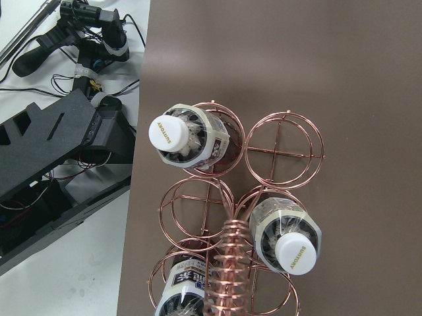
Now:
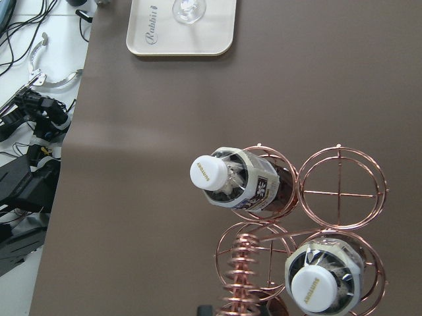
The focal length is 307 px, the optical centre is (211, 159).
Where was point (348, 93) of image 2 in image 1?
out of view
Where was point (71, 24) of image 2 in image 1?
out of view
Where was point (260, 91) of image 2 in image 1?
[380, 19]
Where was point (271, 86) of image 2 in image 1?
[394, 13]
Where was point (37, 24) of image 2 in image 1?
out of view
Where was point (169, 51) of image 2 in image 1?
out of view
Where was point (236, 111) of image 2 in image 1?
[349, 47]
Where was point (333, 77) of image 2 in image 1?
out of view
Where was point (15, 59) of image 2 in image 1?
out of view
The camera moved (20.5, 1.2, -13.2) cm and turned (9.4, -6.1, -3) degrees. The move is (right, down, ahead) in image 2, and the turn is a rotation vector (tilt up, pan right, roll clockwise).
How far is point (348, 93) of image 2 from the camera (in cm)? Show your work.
Match in image 1: out of view, so can't triangulate
Depth ≈ 53.3 cm
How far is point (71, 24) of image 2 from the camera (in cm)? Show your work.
Match in image 1: out of view, so can't triangulate
Depth ≈ 79.7 cm
